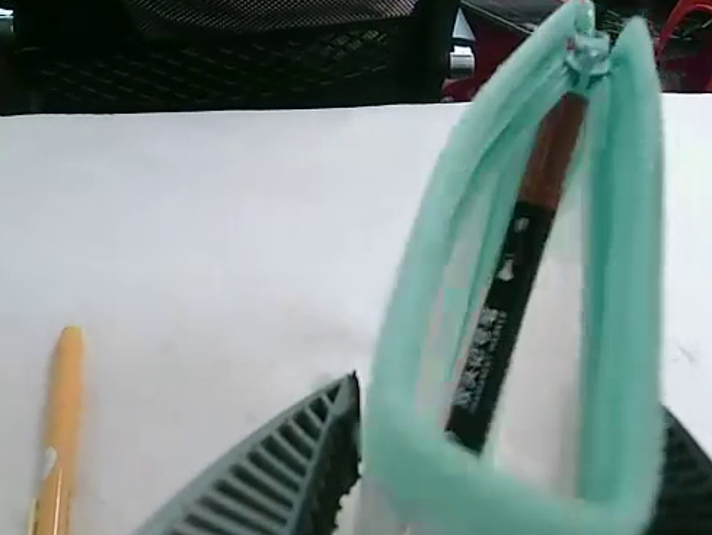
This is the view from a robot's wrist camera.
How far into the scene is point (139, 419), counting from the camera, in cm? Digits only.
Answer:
30.2
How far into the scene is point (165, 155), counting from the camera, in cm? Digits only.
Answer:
42.9
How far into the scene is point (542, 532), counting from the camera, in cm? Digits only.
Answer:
8.5
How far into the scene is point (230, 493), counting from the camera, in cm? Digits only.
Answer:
9.5
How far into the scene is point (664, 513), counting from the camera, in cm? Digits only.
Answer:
8.8
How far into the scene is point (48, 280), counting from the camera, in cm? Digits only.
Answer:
36.0
